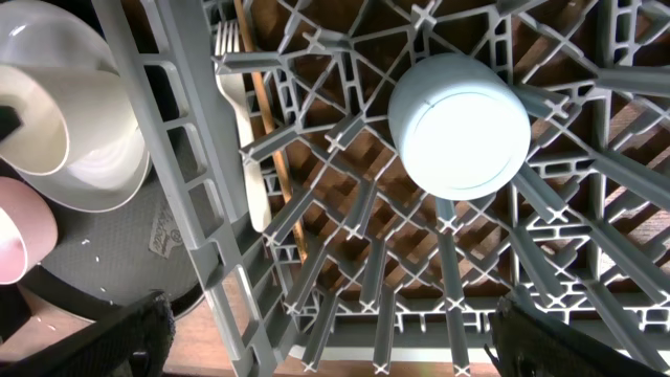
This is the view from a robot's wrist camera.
### Is it a move to the right to line the TCP up with the cream-white cup at pixel column 68, row 101? Return a boolean.
False

### I need the approach-axis distance from the fingertips to the cream-white cup at pixel column 68, row 101. Report lengths in cm.
16 cm

### To center the gripper's aim on the cream-white cup at pixel column 68, row 101, which vertical direction in the camera picture?
Up

